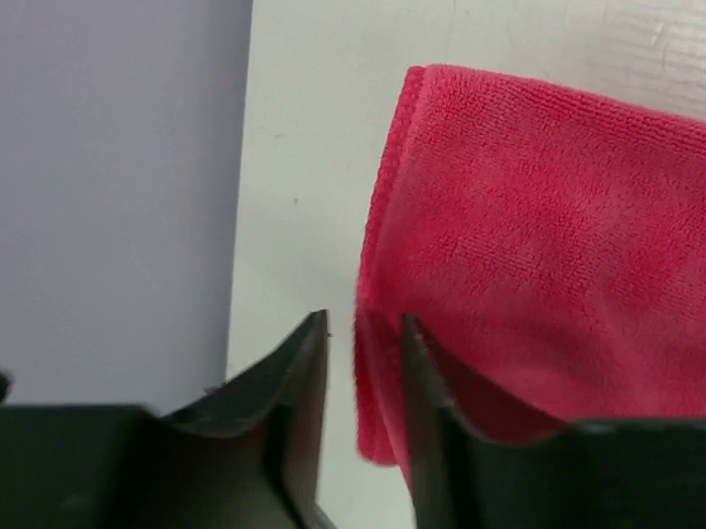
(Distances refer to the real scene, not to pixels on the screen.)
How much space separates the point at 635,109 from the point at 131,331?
42.0cm

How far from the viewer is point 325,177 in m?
0.31

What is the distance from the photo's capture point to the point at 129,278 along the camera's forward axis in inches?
16.50

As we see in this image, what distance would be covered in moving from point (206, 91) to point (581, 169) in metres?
0.32

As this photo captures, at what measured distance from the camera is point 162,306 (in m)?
0.45

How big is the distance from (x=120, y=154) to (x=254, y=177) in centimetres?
9.9

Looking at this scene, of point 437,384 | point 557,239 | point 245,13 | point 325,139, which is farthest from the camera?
point 245,13

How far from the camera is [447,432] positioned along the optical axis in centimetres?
6.5

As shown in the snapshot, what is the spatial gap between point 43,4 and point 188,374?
1.103ft

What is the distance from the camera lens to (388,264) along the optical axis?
0.16 m

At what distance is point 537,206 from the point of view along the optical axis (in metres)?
0.15

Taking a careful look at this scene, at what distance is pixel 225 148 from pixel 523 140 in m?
0.31

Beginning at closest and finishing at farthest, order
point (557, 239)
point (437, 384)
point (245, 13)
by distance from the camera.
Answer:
point (437, 384), point (557, 239), point (245, 13)

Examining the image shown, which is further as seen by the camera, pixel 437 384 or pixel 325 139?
pixel 325 139

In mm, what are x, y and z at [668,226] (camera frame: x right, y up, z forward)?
(97, 12, 148)

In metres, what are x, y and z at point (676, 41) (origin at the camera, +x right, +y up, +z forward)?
(0.106, 0.074, 0.158)

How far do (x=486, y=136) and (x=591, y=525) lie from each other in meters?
0.14

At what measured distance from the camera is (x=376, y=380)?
162 mm

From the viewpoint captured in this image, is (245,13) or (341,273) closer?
(341,273)

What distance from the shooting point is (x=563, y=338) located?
6.30 inches

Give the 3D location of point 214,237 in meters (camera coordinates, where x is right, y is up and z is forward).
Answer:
(-0.125, 0.024, 0.451)

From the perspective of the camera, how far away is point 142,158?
38.2cm

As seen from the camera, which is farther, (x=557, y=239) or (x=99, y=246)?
(x=99, y=246)
